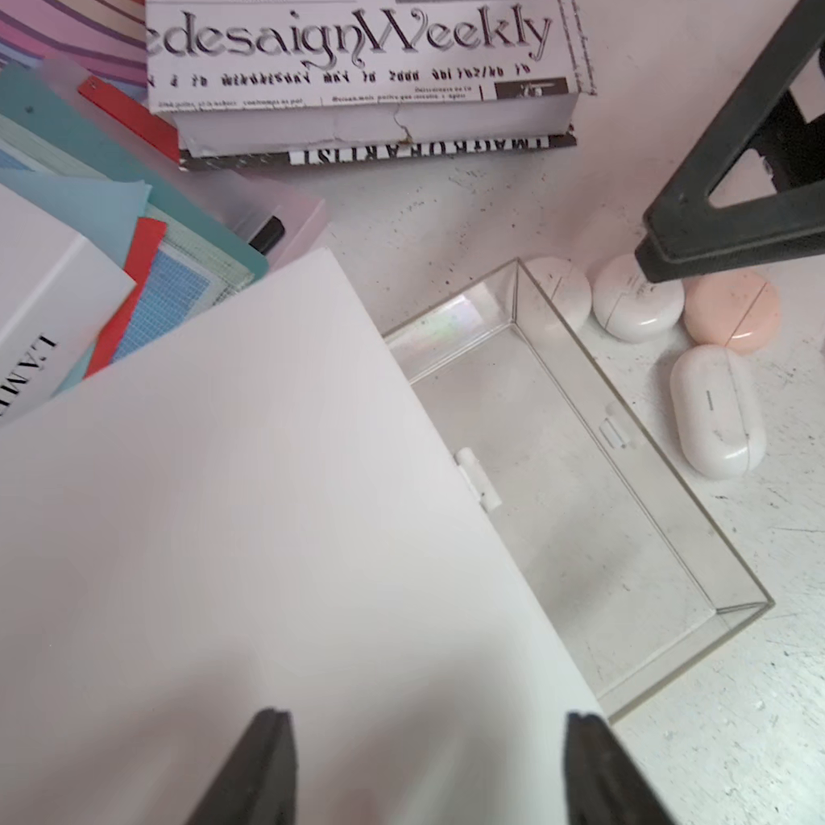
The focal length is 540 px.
right or left: where does the white drawer cabinet @ <183, 590> have to go to get to the white pebble-shaped earphone cases @ <717, 412>?
A) left
B) right
B
In the image, does the white drawer cabinet @ <183, 590> appear up or down from the white pebble-shaped earphone cases @ <717, 412>?
A) down
B) up
A
Using the white pebble-shaped earphone cases @ <717, 412> as the baseline, is the white drawer cabinet @ <183, 590> farther from the camera or closer to it?
A) closer
B) farther
A
